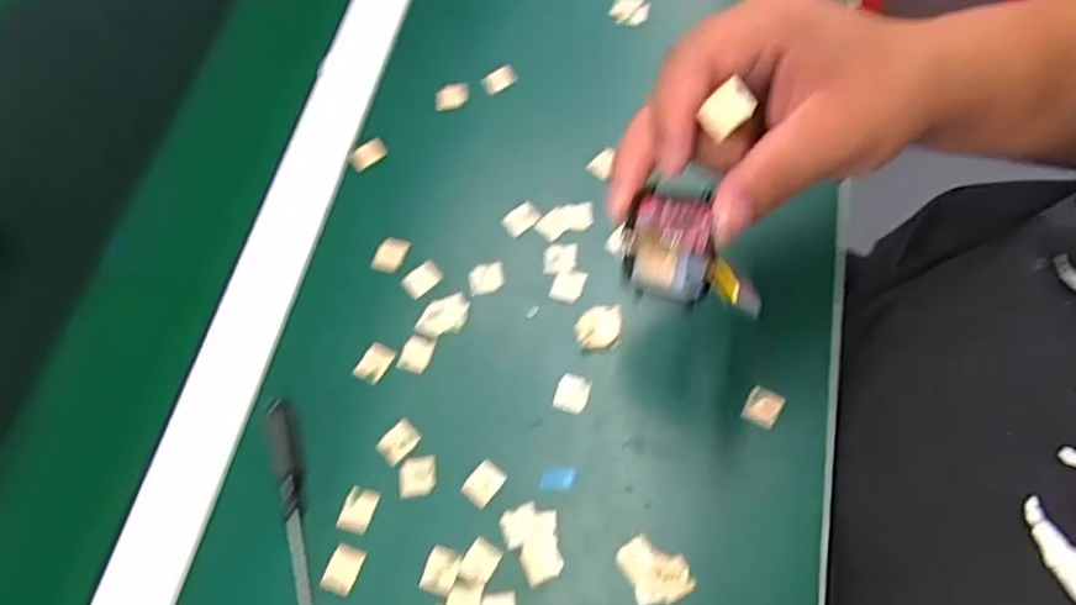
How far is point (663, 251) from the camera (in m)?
0.286
